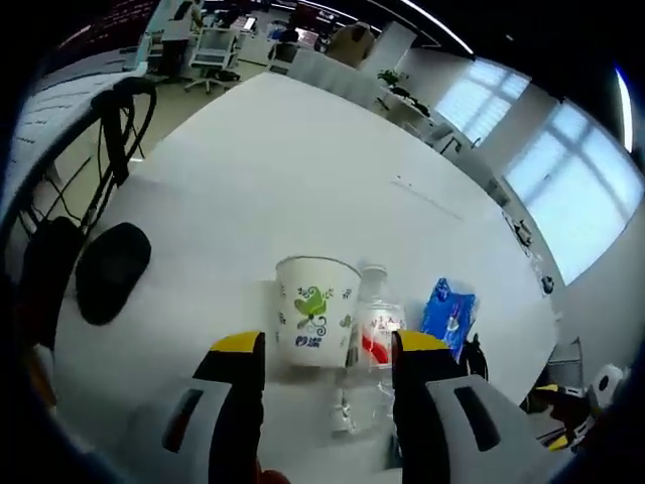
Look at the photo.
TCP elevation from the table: 67 millimeters
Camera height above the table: 185 millimeters
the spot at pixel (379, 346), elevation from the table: 51 millimeters
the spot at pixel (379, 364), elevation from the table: 49 millimeters
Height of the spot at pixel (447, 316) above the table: 33 millimeters
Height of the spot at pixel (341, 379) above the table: 0 millimeters
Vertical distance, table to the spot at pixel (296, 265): 51 millimeters
